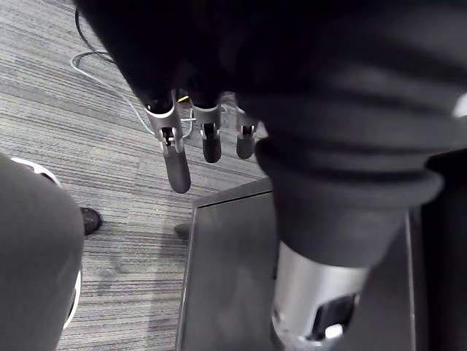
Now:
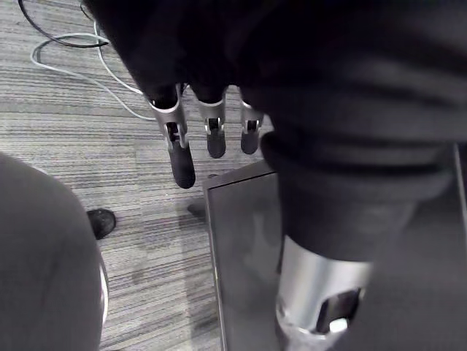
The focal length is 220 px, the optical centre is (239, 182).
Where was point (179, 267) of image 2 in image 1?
[149, 287]
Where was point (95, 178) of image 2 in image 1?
[94, 178]
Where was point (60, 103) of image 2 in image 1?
[84, 105]
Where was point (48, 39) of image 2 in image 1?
[91, 51]
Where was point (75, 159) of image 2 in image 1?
[80, 156]
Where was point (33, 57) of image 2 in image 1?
[73, 62]
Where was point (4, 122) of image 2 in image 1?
[27, 109]
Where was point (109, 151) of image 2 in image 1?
[114, 156]
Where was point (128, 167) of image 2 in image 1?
[127, 176]
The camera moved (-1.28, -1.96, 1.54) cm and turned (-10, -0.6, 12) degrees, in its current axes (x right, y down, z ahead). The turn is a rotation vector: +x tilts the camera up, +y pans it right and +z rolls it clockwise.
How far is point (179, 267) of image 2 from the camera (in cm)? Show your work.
Same point in image 1: (149, 287)
Lens distortion: small
With the camera's turn undone = (149, 287) rotated by (10, 0.6, -12) degrees = (176, 258)
Disparity in y = 258 − 267 = -9 px, too small to triangulate
Depth ≈ 60.1 cm
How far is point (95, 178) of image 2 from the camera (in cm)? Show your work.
Same point in image 1: (94, 178)
Lens distortion: small
With the camera's turn undone = (94, 178) rotated by (10, 0.6, -12) degrees = (95, 170)
Disparity in y = 170 − 178 = -8 px, too small to triangulate
Depth ≈ 52.5 cm
